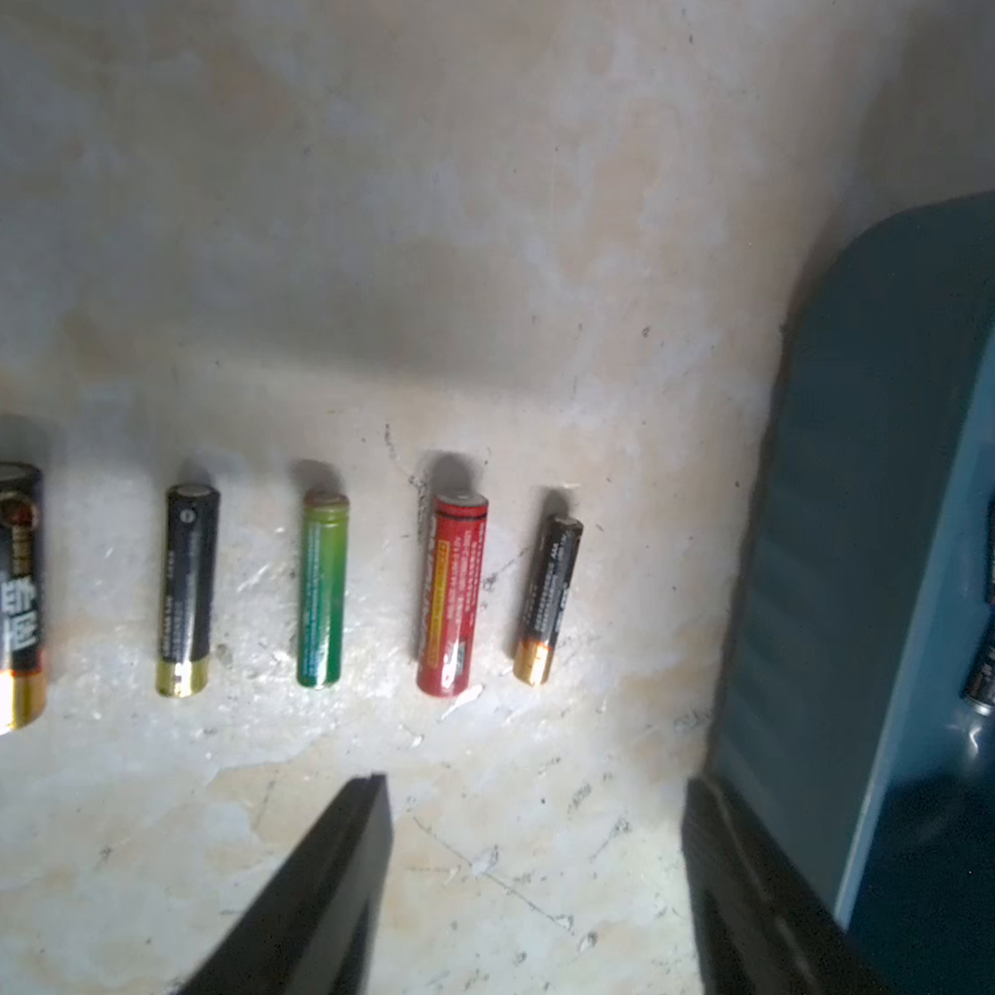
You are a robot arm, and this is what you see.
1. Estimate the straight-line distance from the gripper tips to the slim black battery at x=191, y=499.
8.9 cm
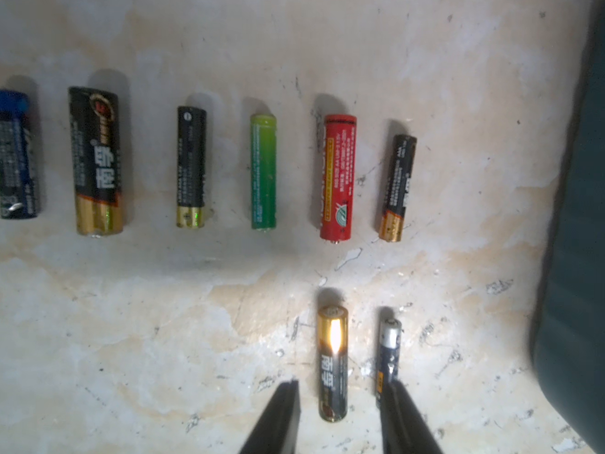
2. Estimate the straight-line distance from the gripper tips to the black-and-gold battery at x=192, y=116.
10.5 cm
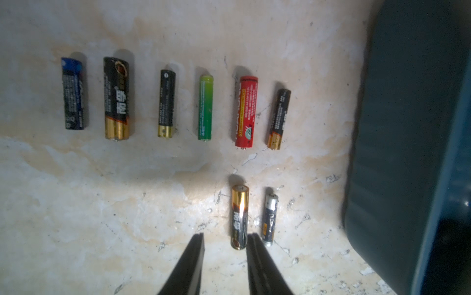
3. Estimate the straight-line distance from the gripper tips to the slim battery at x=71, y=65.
14.0 cm
